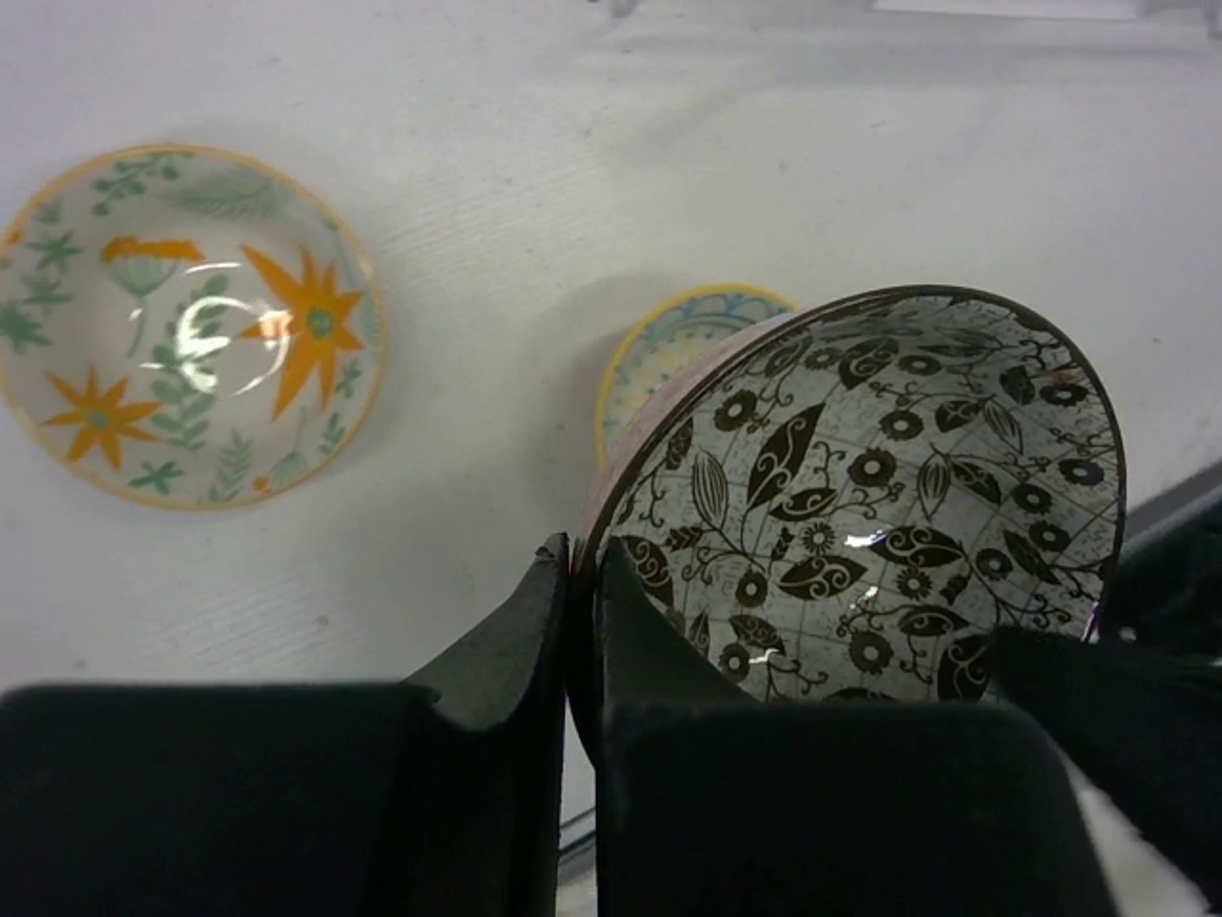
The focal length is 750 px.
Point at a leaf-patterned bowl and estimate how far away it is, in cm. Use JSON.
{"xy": [193, 323], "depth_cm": 28.6}
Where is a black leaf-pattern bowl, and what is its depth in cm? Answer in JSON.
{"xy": [905, 488], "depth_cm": 18.6}
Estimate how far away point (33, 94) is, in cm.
27.0
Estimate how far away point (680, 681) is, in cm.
7.9
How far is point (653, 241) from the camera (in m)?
0.35
